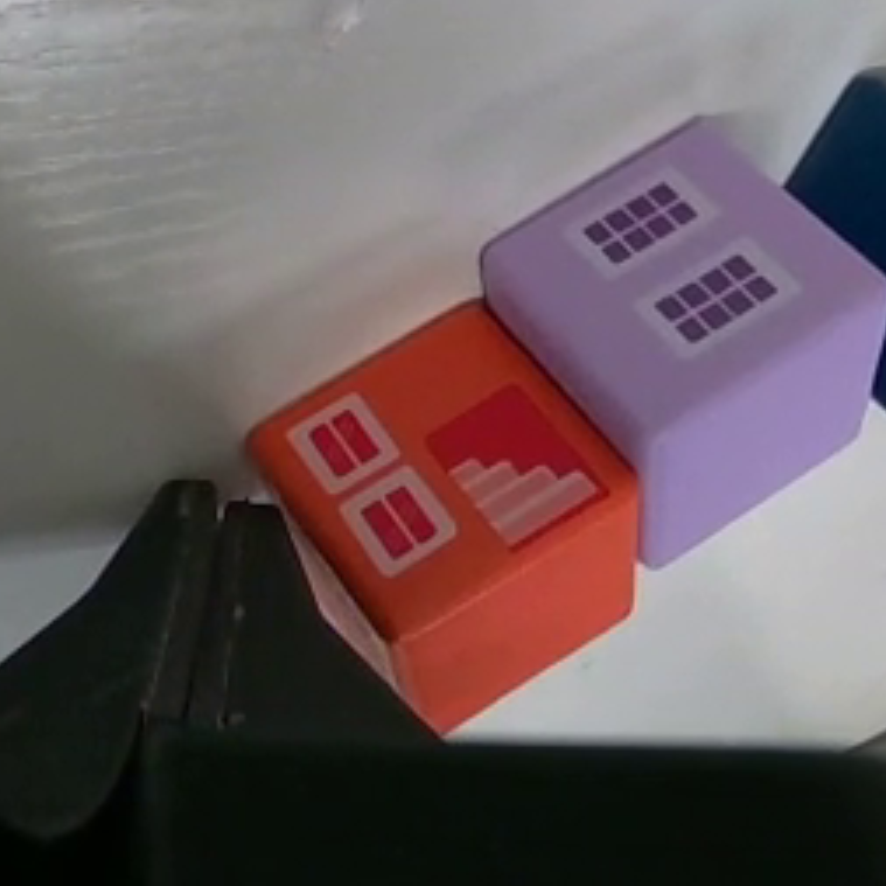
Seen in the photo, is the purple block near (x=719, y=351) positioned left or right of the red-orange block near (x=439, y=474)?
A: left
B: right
B: right
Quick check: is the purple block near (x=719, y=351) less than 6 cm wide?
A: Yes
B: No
A: Yes
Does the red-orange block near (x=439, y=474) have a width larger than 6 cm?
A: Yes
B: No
B: No
